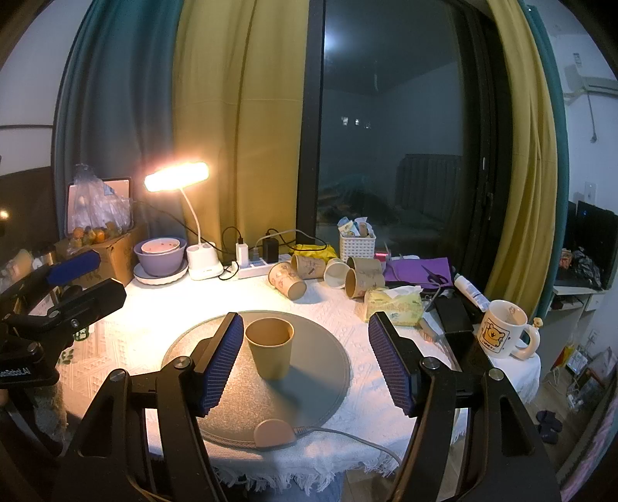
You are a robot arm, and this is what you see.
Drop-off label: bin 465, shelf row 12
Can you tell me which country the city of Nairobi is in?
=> Nairobi is in Kenya.
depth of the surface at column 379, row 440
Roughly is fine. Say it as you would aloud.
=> twenty-three centimetres
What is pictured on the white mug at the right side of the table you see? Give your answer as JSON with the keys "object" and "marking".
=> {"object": "white mug", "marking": "cartoon animal face"}
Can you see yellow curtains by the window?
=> Yes, you can.
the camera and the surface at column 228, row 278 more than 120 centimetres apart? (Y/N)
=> N
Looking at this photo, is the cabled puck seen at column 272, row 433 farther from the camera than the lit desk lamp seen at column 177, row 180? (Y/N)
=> N
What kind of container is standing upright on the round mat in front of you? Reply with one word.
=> Cup
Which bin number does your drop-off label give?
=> Bin 465
